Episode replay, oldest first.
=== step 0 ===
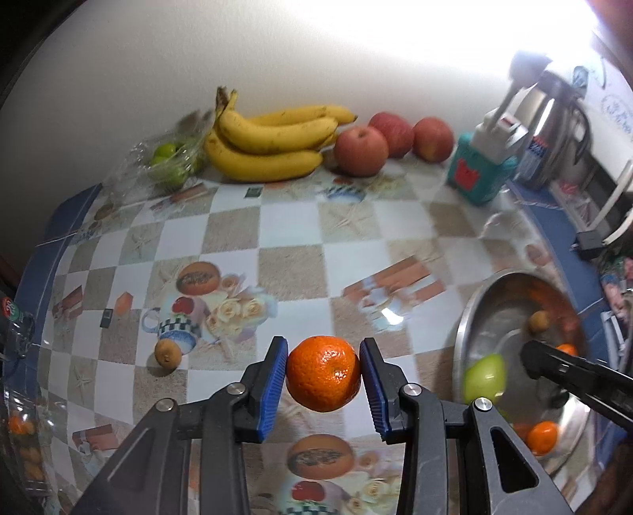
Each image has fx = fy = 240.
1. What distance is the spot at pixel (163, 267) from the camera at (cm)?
23.2 centimeters.
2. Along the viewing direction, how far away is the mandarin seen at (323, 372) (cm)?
10.4 centimeters.
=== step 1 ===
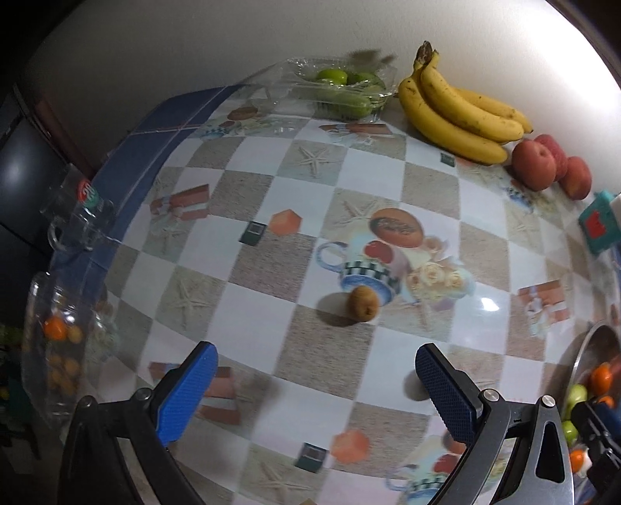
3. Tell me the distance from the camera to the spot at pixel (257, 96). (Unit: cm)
31.7 centimeters.
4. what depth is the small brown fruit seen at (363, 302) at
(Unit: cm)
16.4 centimeters.
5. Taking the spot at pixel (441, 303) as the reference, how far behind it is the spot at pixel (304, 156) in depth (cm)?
6.4 centimeters.
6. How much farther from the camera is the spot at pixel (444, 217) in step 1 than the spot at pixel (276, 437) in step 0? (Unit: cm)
5.0 centimeters.
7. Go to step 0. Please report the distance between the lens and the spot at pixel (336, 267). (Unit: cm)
23.3 centimeters.
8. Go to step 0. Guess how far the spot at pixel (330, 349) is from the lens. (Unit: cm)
11.1 centimeters.
